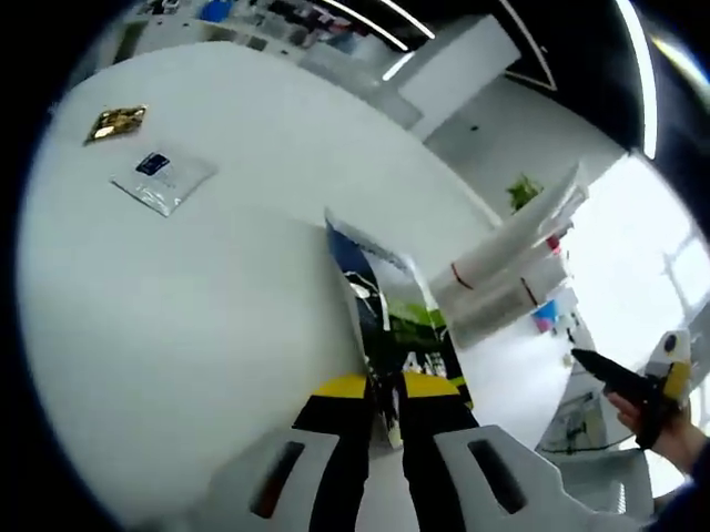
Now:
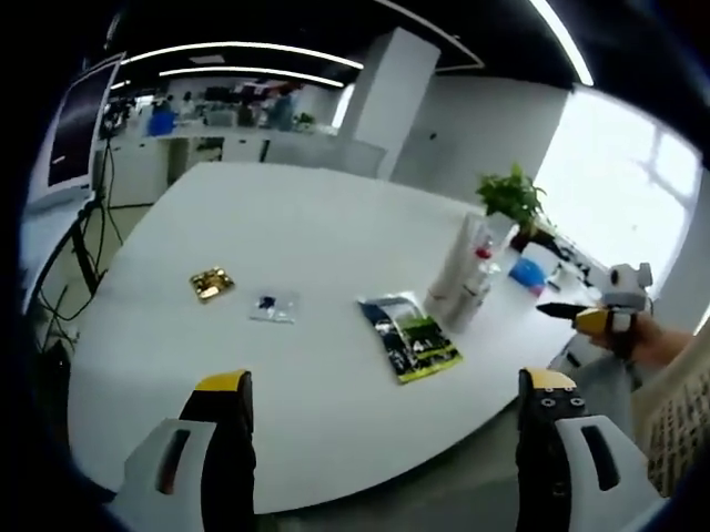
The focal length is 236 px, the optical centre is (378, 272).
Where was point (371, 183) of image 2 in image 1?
[399, 130]
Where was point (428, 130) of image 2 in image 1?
[472, 122]
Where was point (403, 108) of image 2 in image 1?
[458, 89]
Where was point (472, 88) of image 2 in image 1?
[533, 104]
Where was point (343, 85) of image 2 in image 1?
[406, 50]
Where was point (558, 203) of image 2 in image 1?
[569, 248]
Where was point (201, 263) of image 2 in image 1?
[129, 101]
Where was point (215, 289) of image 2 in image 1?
[110, 130]
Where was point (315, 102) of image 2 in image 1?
[373, 53]
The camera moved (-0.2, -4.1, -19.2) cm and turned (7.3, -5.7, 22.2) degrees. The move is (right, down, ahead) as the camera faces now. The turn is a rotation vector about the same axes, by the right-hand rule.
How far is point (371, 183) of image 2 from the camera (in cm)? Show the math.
Match in image 1: (399, 130)
Lens distortion: too large to triangulate
Depth by eye ~ 108.2 cm
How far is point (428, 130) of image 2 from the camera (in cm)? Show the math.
Match in image 1: (472, 122)
Lens distortion: too large to triangulate
Depth by eye ~ 288.1 cm
